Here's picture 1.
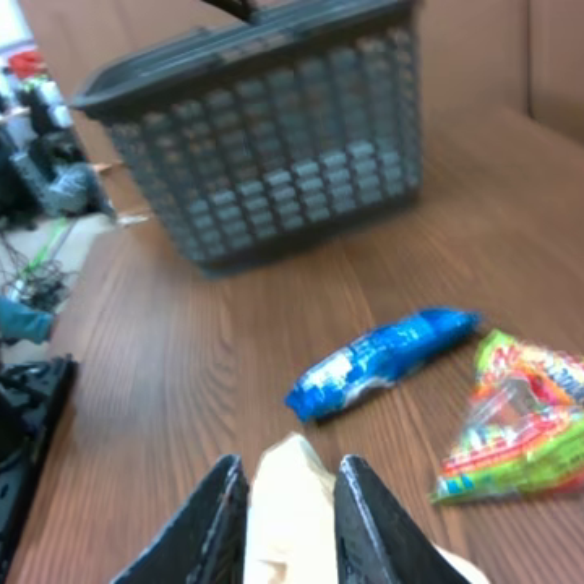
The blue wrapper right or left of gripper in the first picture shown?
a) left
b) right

b

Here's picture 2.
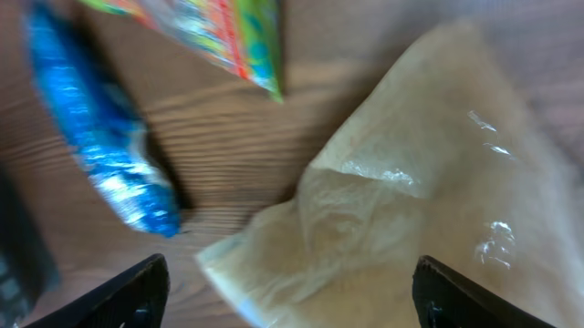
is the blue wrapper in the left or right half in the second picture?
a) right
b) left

b

